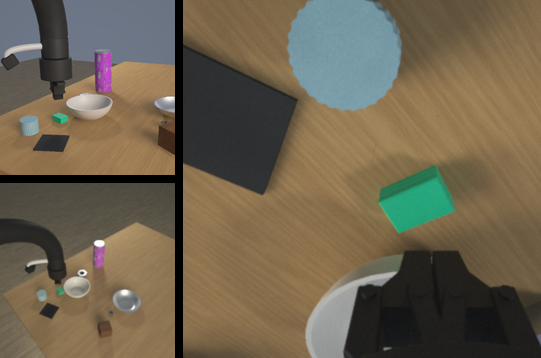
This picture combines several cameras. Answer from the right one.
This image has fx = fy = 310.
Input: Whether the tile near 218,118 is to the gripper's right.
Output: nope
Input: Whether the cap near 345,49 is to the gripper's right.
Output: nope
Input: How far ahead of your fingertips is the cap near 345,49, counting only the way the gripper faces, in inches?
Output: approx. 1.1 in
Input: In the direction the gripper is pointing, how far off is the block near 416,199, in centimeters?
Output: approx. 4.2 cm
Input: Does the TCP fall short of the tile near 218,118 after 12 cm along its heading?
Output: nope
